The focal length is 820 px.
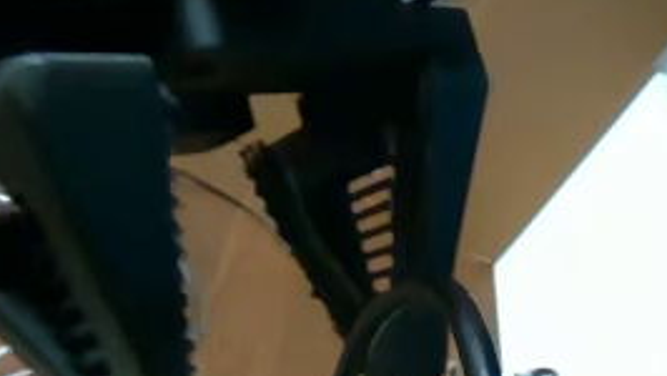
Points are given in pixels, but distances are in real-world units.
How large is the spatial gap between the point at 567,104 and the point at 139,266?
0.889 metres

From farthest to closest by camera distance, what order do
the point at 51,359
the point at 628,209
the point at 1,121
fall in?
the point at 628,209
the point at 51,359
the point at 1,121

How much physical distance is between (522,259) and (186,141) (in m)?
0.902

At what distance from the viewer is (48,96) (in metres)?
0.117

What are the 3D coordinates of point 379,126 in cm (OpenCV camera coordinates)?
(1.1, -1.4, 18.3)

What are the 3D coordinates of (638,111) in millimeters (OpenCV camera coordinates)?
(363, -91, 924)

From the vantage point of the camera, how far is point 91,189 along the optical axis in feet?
0.397

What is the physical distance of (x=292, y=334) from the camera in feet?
2.801

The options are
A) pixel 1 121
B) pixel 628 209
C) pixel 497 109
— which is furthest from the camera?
pixel 497 109

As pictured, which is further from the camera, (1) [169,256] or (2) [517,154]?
(2) [517,154]

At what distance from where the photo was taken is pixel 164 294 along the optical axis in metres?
0.129

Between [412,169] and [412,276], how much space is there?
0.023 m

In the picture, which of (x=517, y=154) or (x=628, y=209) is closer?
(x=628, y=209)

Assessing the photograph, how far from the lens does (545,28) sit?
901 mm

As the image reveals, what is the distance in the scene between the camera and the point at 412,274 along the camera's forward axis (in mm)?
174

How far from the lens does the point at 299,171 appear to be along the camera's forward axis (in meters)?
0.200

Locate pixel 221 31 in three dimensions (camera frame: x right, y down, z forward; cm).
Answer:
(-1.8, -2.6, 13.9)

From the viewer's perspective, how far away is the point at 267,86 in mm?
160

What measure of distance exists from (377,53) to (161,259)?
6.0 centimetres

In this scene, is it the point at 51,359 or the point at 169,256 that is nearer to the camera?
the point at 169,256

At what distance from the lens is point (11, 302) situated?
151mm

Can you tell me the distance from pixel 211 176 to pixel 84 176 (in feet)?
2.826
